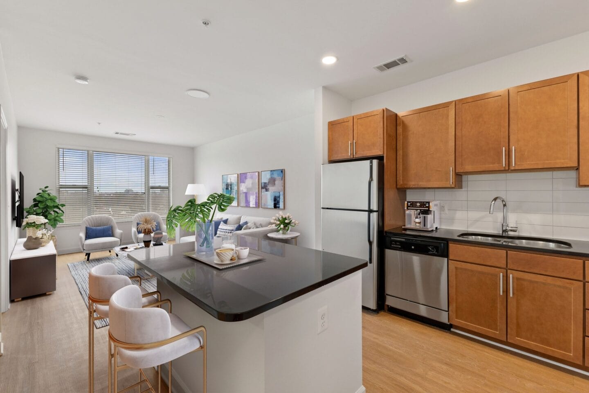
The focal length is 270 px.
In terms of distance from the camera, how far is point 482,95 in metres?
2.57

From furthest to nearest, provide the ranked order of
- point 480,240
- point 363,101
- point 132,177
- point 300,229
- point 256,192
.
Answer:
point 132,177
point 256,192
point 300,229
point 363,101
point 480,240

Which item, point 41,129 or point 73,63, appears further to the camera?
point 41,129

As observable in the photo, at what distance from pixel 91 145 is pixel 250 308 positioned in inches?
278

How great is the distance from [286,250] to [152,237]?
3.68 metres

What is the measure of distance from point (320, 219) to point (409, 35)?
217 centimetres

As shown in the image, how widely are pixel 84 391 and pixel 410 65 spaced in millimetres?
3949

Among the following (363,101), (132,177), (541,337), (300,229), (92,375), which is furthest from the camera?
(132,177)

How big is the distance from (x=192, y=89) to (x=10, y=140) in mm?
2748

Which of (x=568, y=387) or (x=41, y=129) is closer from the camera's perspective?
(x=568, y=387)

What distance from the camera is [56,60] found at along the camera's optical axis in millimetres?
2736

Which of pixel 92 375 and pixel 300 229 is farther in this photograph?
pixel 300 229

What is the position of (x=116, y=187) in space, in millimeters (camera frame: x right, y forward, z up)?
(-4359, 6652, 216)

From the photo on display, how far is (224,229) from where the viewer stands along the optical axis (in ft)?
18.4

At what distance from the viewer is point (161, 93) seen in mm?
3662

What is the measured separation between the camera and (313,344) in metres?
1.41

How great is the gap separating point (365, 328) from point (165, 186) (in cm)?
660

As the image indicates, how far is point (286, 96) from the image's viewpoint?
3818 millimetres

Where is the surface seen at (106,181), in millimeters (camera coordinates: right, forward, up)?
(-4509, 6508, 358)

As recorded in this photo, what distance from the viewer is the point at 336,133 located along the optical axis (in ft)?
11.2

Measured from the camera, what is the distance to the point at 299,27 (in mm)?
2221

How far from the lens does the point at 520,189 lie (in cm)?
262

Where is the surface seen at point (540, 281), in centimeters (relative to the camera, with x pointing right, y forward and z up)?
(190, 210, -65)
